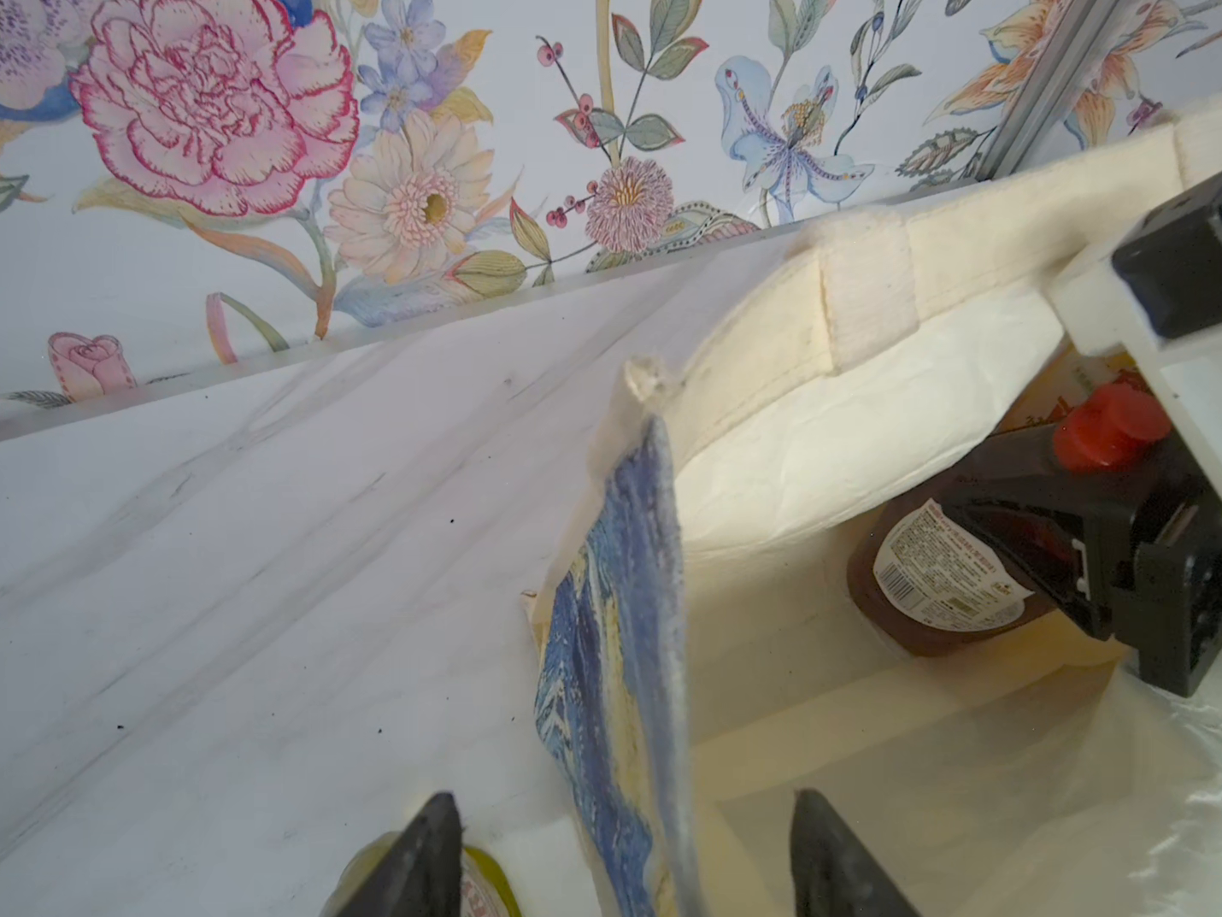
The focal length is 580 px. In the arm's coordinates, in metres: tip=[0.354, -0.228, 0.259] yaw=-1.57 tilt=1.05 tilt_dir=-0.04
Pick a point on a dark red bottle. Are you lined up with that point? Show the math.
Dark red bottle: pixel (945, 577)
Spot straight below the gripper: (594, 876)
Error right in the image: about 0.170 m
Error up in the image: about 0.117 m
Image right, in the arm's axes = (cos(yaw), sin(yaw)) = (cos(-1.57), sin(-1.57)) = (0.001, -1.000)
Image up, in the arm's axes = (-sin(yaw), cos(yaw)) = (1.000, 0.001)
Move = error right * image right + error up * image up = 0.170 * (0.001, -1.000) + 0.117 * (1.000, 0.001) = (0.117, -0.170) m
New position = tip + move = (0.354, -0.228) + (0.117, -0.170) = (0.471, -0.398) m
Length of the move = sqrt(0.117^2 + (-0.170)^2) = 0.206 m
Lined up (within 0.02 m)? 0.206 >= 0.02, so no
